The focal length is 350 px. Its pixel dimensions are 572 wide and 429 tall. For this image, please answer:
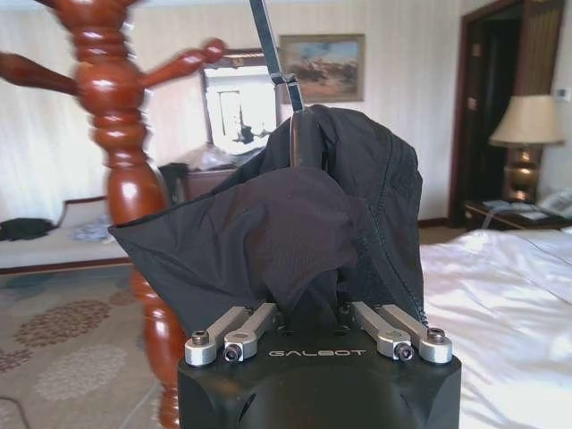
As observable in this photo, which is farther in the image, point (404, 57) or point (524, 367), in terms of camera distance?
point (404, 57)

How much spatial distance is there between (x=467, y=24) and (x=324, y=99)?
150.7 cm

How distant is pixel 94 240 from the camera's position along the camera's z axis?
2891mm

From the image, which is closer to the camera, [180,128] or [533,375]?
[533,375]

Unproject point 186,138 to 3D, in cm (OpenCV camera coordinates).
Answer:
(-97.3, -78.0, 337.8)

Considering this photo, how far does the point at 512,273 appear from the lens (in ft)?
4.842

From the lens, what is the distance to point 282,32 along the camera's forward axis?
3.253 metres

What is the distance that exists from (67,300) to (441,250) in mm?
2752

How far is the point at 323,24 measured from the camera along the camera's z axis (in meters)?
3.275

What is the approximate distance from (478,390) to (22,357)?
2443 millimetres

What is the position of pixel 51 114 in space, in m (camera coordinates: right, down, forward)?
(-2.168, -0.958, 3.201)

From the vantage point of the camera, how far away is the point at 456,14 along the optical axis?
11.151 ft

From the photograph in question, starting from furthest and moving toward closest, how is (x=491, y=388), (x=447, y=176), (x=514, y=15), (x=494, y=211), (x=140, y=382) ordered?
1. (x=447, y=176)
2. (x=514, y=15)
3. (x=494, y=211)
4. (x=140, y=382)
5. (x=491, y=388)

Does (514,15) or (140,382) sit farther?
(514,15)

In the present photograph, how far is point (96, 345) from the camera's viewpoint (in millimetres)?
2183

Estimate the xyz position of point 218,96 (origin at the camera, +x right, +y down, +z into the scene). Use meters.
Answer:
(-0.645, -1.150, 3.279)

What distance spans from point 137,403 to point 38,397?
1.774 ft

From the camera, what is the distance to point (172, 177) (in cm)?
275.3

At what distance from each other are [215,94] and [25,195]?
2.072 meters

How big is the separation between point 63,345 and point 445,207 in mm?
3731

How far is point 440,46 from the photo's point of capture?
3.461m

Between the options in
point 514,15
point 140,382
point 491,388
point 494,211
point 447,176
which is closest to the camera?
point 491,388

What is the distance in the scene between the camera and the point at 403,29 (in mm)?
3378
